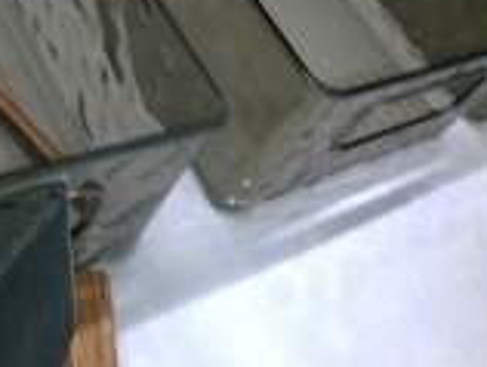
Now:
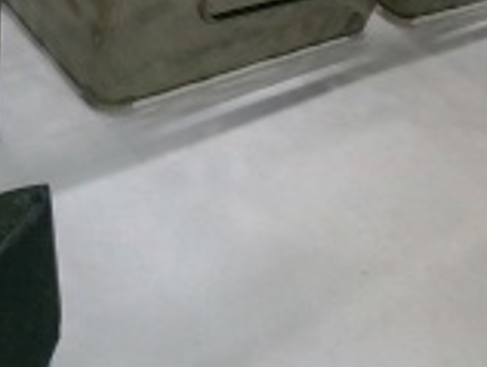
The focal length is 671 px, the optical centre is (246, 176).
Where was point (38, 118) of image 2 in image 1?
[171, 217]
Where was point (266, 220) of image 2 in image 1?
[354, 342]
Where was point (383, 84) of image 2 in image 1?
[455, 195]
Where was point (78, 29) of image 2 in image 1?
[222, 146]
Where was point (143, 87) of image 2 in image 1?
[262, 196]
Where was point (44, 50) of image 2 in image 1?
hidden
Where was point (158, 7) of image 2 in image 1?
[303, 149]
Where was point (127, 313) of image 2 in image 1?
out of view
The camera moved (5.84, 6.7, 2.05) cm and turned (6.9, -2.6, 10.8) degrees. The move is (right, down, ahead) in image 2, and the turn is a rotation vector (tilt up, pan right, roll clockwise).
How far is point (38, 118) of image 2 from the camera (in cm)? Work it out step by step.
Same point in image 1: (171, 217)
Lens distortion: small
Without the rotation = (171, 217) rotated by (-6.9, 2.6, -10.8) degrees = (217, 309)
Shift in y = 309 − 118 = 191 px
Pixels from centre = 309 − 176 = 133 px
Depth = (focal length × move down − pixels from centre × move ahead) ÷ shift = (671 × 6.7 − 133 × 2.05) ÷ 191 = (4495.7 − 272.65) ÷ 191 = 4223.05 ÷ 191 = 22.1 cm
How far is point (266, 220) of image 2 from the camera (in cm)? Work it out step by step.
Same point in image 1: (354, 342)
Lens distortion: small
Without the rotation = (354, 342) rotated by (-6.9, 2.6, -10.8) degrees = (428, 405)
Shift in y = 405 − 220 = 185 px
Pixels from centre = 405 − 176 = 229 px
Depth = (focal length × move down − pixels from centre × move ahead) ÷ shift = (671 × 6.7 − 229 × 2.05) ÷ 185 = (4495.7 − 469.45) ÷ 185 = 4026.25 ÷ 185 = 21.8 cm
